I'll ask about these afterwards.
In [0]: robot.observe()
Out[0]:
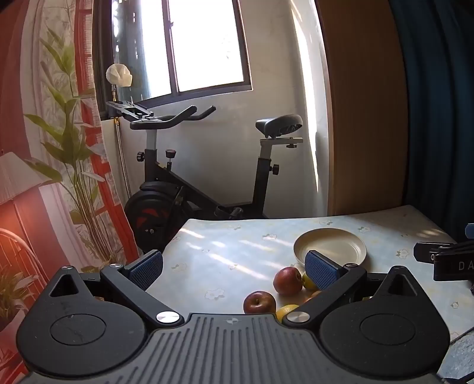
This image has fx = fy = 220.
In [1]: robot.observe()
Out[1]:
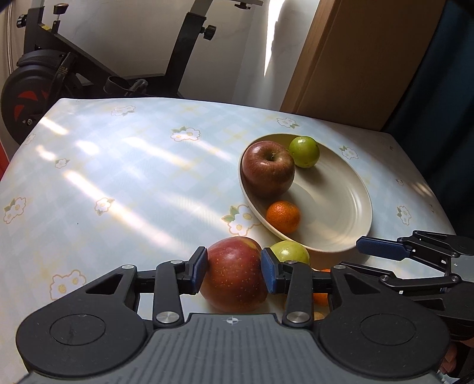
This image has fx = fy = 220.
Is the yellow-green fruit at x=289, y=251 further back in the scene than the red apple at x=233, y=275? yes
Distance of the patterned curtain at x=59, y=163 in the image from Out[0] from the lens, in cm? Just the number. 58.7
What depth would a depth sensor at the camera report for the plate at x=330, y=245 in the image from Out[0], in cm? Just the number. 54.3
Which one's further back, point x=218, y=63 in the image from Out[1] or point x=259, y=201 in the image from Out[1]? point x=218, y=63 in the image from Out[1]
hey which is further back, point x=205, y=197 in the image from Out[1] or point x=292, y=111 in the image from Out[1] point x=292, y=111 in the image from Out[1]
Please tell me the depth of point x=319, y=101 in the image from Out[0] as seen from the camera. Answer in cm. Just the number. 73.2
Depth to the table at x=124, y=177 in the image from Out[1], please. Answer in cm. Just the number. 24.3
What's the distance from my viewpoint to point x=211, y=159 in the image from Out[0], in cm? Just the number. 139.6
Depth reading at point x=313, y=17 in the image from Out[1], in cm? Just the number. 31.7
